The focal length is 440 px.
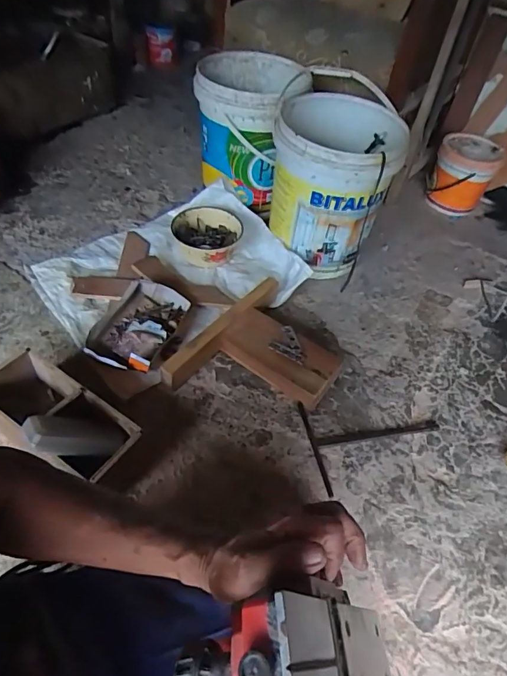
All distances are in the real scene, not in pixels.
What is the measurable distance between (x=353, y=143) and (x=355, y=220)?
0.217m

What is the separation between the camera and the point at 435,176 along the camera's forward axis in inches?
55.25

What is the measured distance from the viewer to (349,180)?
92.6 centimetres

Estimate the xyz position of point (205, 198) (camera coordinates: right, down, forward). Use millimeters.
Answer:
(-129, -379, 1192)

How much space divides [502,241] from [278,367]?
0.950m

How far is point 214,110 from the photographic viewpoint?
3.434 ft

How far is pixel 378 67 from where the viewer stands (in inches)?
43.79

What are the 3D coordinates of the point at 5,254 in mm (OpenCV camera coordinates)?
(-616, -208, 1095)

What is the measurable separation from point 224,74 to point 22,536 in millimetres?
1173

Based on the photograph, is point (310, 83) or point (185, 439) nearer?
point (185, 439)

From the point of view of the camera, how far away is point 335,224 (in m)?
1.034

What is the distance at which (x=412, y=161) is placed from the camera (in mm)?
1325

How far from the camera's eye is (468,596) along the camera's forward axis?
2.308 feet

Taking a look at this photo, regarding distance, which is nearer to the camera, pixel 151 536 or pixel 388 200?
pixel 151 536

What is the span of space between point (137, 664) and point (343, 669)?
0.683ft

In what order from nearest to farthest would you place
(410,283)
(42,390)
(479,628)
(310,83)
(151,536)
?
(151,536), (479,628), (42,390), (310,83), (410,283)

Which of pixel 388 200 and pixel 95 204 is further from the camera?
pixel 388 200

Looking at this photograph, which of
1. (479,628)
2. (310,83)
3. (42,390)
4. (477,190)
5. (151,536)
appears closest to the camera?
(151,536)

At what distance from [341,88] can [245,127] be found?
0.839 feet

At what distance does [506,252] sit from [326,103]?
0.763 m

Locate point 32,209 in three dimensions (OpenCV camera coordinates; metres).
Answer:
(-0.615, -0.358, 1.225)

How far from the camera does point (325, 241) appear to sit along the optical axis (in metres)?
1.071

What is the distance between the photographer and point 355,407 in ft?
3.024
